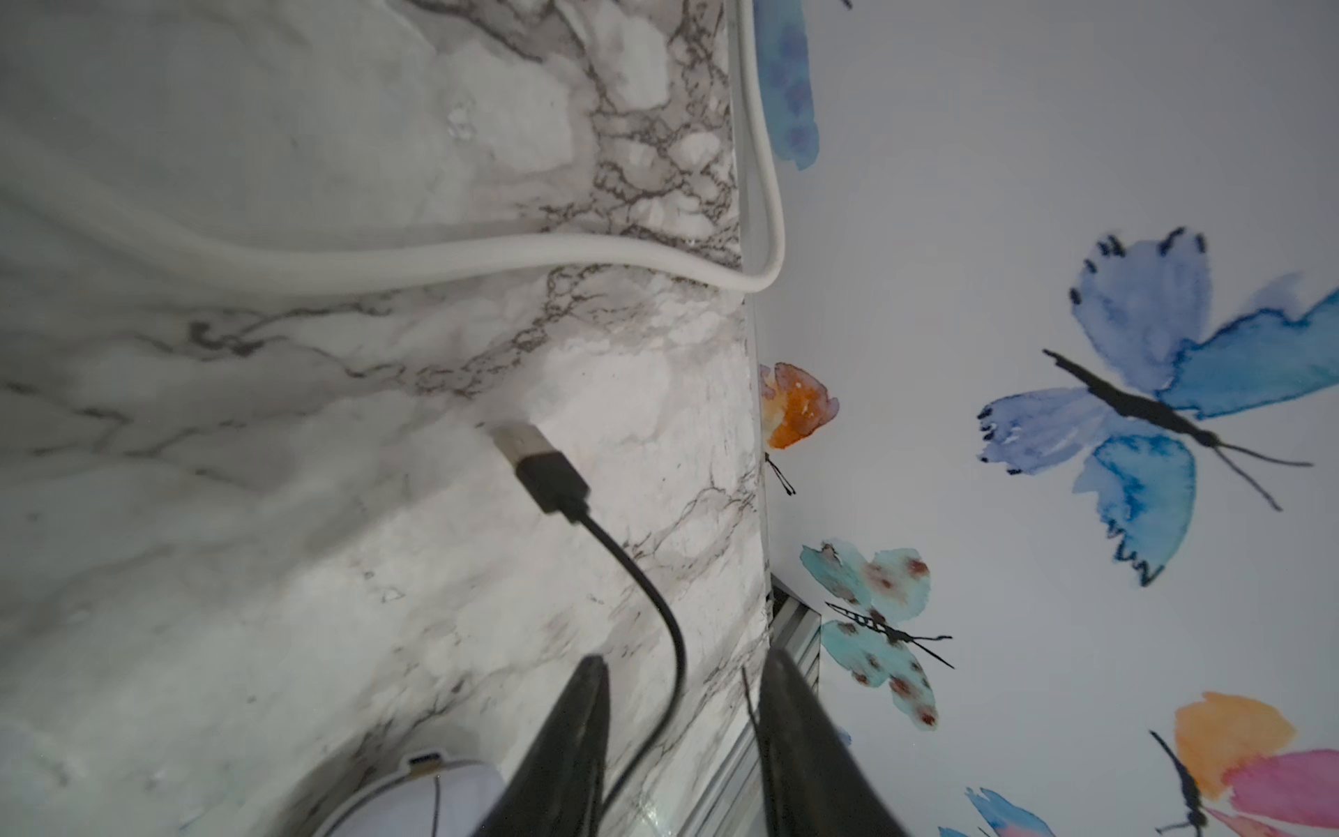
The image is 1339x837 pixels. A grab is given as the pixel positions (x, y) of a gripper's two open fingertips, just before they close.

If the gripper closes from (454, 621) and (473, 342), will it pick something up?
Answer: No

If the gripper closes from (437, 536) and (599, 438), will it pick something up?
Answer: Yes

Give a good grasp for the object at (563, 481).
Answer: [[472, 518], [575, 449]]

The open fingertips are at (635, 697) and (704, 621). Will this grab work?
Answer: Yes

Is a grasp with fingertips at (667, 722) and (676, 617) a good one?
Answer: No

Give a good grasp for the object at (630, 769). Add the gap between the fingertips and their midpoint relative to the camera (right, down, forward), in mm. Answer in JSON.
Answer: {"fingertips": [[647, 682], [695, 628]], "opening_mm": 34, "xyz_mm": [0, 103, 217]}

